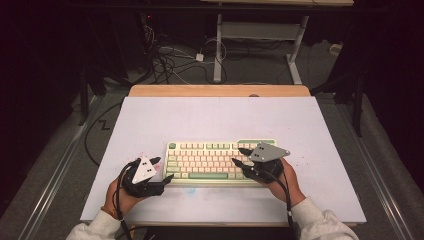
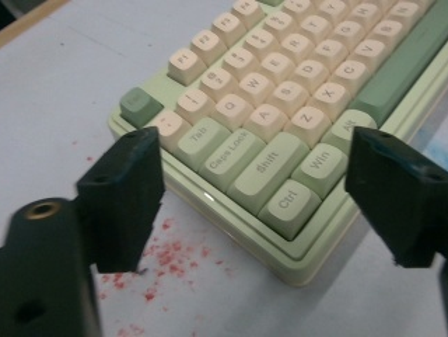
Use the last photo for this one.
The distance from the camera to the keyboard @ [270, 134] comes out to 14.8 centimeters.
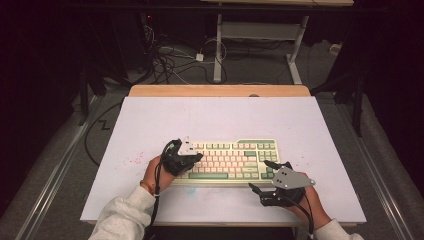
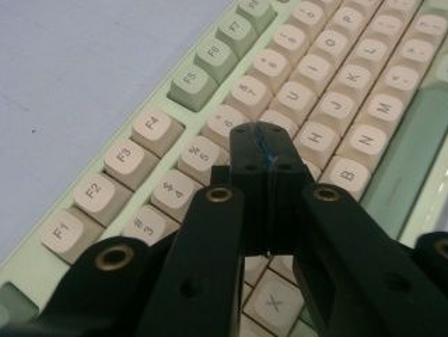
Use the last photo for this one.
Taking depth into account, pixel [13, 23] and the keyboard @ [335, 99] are 26.2 centimeters apart.
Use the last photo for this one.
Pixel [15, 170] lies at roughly 18.8 centimeters from the camera.
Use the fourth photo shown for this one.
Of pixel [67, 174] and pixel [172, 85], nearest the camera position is pixel [172, 85].
